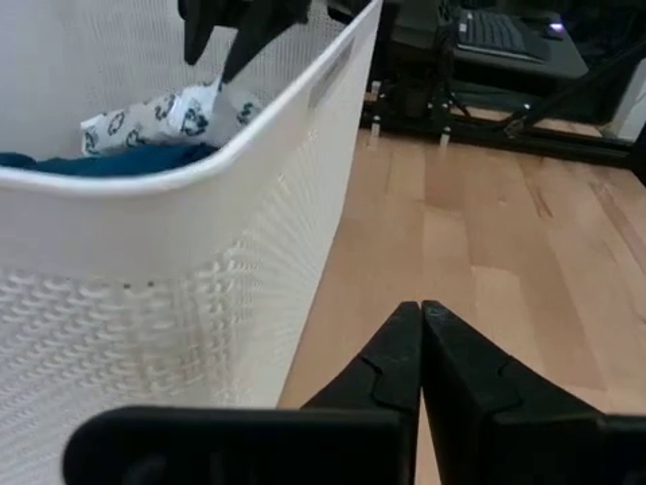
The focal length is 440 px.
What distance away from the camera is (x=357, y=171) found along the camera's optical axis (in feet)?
1.875

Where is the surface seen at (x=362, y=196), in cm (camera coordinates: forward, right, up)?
(52.1, 4.9, 5.6)

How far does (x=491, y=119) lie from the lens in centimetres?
69.2

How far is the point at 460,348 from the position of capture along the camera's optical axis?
0.076m

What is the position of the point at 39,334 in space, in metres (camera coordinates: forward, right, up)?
(0.108, -0.066, -0.022)

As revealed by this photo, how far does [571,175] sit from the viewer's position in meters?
0.607

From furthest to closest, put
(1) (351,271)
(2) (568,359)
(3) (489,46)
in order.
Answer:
(3) (489,46)
(1) (351,271)
(2) (568,359)

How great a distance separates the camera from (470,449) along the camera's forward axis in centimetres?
6.3

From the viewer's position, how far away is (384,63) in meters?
0.647

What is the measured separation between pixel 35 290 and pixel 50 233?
19mm

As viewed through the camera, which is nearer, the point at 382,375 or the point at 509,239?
the point at 382,375

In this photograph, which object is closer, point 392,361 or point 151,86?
point 392,361

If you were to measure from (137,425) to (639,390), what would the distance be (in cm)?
39.5

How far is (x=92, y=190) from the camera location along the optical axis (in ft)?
0.268

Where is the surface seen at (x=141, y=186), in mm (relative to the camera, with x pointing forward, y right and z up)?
(83, -33, 10)

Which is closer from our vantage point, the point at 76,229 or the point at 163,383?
the point at 76,229

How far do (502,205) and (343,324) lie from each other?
0.955 ft

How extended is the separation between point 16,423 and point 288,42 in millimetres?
312

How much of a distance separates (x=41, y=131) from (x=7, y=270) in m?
0.394

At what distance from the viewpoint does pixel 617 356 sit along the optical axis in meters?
0.340

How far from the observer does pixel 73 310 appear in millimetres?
100

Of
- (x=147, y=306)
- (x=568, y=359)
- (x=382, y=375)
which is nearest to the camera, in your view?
(x=382, y=375)

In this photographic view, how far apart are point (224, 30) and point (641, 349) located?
0.459 meters
